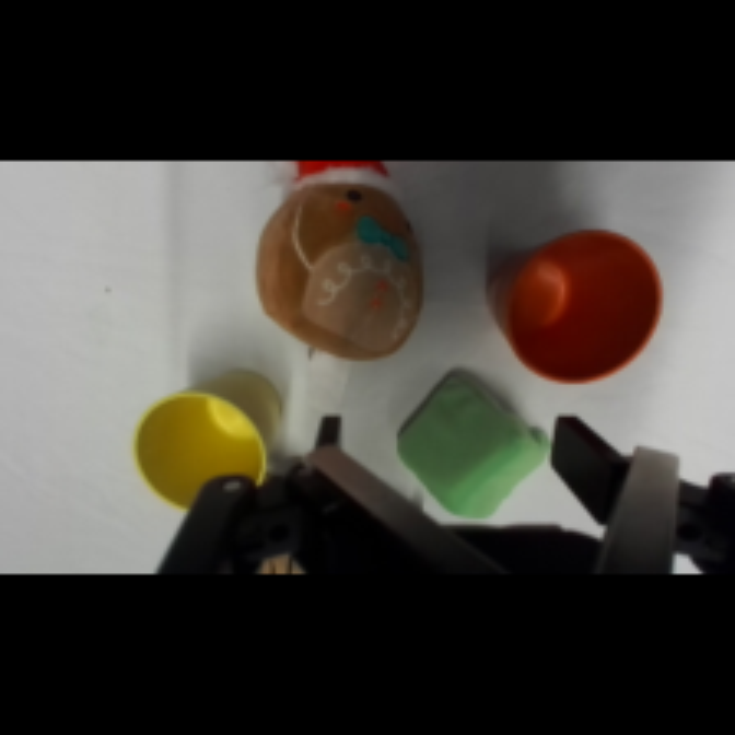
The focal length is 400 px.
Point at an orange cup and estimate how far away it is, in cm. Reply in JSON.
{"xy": [579, 303], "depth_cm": 26.5}
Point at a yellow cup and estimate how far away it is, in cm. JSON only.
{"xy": [198, 447], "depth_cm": 28.4}
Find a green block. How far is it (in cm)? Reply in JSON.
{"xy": [470, 444], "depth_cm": 26.8}
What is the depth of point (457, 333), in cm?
28.7
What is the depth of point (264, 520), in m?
0.098
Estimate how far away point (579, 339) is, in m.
0.248
